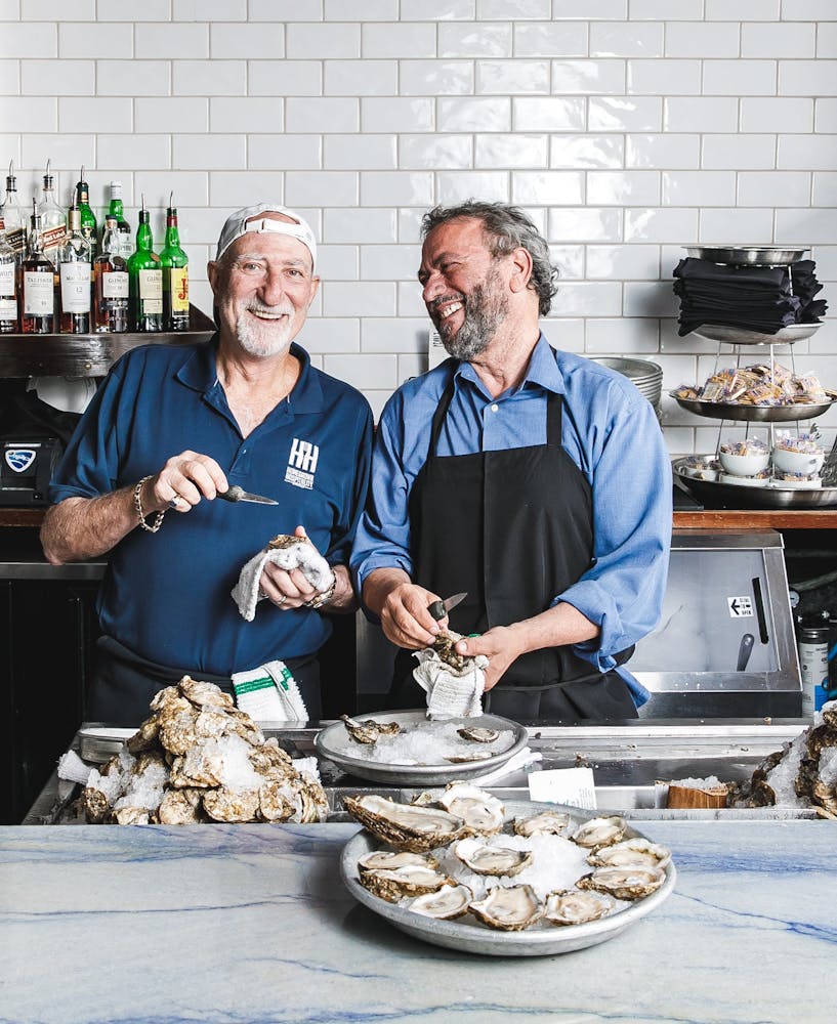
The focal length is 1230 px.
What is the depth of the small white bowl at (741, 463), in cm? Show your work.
Edges: (719, 461), (768, 464)
Actual span ≈ 15.2 cm
Span in pixels = sqrt((768 - 719)^2 + (464 - 461)^2) = 49 px
Depth = focal length * actual span / span in pixels = 1230 * 15.2 / 49 = 381.6 cm
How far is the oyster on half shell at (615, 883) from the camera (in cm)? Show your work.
Edges: (581, 879), (661, 886)
Actual span ≈ 8.2 cm
Span in pixels = sqrt((661 - 581)^2 + (886 - 879)^2) = 80 px
Depth = focal length * actual span / span in pixels = 1230 * 8.2 / 80 = 126.1 cm
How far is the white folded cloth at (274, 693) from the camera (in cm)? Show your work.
Edges: (235, 698), (303, 698)
Actual span ≈ 12.2 cm
Span in pixels = 303 - 235 = 68 px
Depth = focal length * actual span / span in pixels = 1230 * 12.2 / 68 = 220.7 cm
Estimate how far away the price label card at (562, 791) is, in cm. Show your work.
Edges: (528, 788), (595, 788)
Actual span ≈ 9.6 cm
Span in pixels = 595 - 528 = 67 px
Depth = focal length * actual span / span in pixels = 1230 * 9.6 / 67 = 176.2 cm
